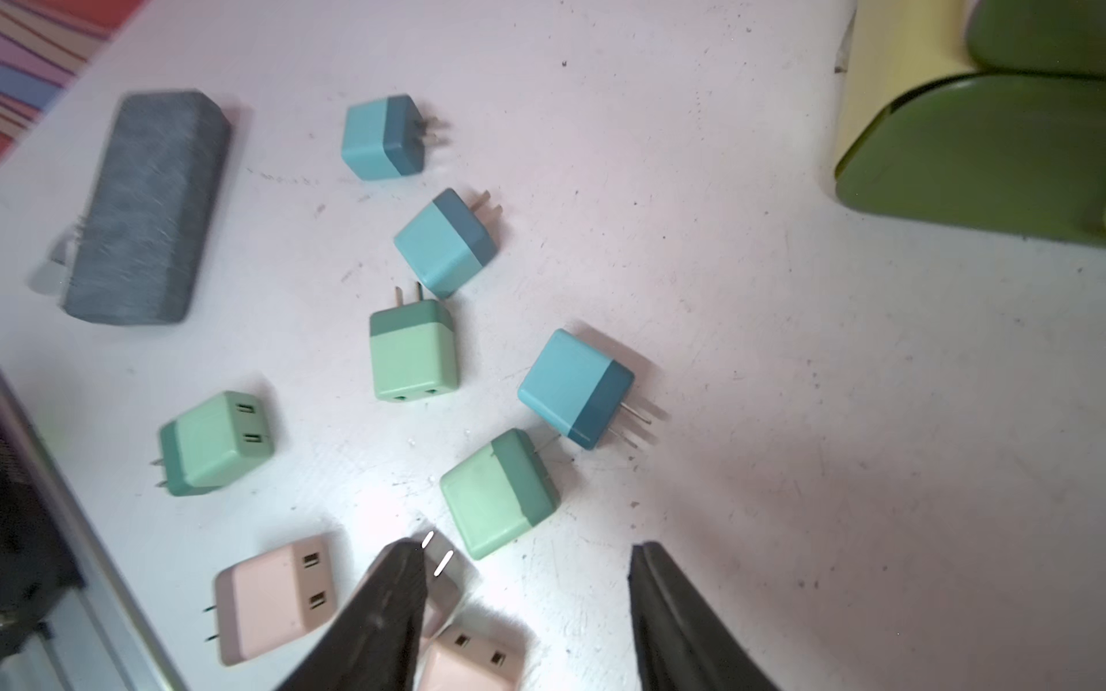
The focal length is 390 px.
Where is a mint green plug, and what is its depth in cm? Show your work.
Location: (500, 492)
Edges: (453, 518), (544, 466)
Size in the image = sqrt((544 - 453)^2 + (518 - 466)^2) = 105 px
Real size ≈ 4.7 cm
Distance = focal length * real size / size in the image = 390 * 4.7 / 105 = 17.5 cm
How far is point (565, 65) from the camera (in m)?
0.26
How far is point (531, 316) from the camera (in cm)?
22.4
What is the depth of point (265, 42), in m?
0.32
